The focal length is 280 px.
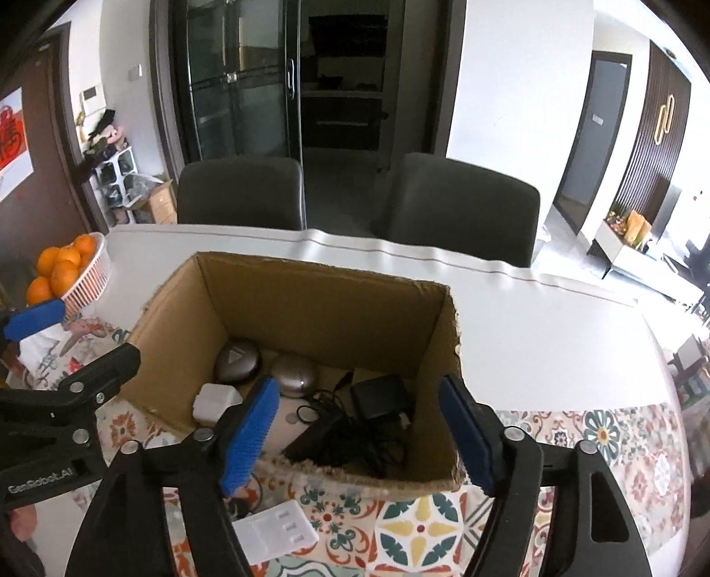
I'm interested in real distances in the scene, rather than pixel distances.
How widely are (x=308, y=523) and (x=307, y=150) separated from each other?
347.2 cm

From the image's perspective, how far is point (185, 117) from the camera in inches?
46.83

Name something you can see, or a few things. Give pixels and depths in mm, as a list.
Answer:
- open cardboard box (322, 302): 242 mm
- black charger (380, 399): 253 mm
- white square adapter (217, 401): 238 mm
- white plastic tray (275, 529): 173 mm

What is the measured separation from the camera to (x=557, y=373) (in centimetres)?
31.3

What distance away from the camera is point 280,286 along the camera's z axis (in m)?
0.238

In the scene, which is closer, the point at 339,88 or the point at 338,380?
the point at 338,380

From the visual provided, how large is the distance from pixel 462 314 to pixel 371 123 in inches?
117.17

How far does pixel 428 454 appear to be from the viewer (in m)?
0.168

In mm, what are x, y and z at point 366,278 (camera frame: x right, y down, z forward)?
(9, -8, 216)

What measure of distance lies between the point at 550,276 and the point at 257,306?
0.532 m

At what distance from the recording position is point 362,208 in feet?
6.579

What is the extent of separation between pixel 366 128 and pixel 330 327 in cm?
308.0

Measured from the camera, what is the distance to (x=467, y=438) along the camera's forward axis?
0.077 meters

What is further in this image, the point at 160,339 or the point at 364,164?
the point at 364,164

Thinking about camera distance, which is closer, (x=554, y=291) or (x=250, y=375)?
(x=250, y=375)

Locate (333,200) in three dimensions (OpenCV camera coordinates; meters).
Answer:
(-0.166, -0.680, 2.084)

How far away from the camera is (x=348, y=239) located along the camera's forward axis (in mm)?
507

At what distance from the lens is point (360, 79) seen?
2.460m
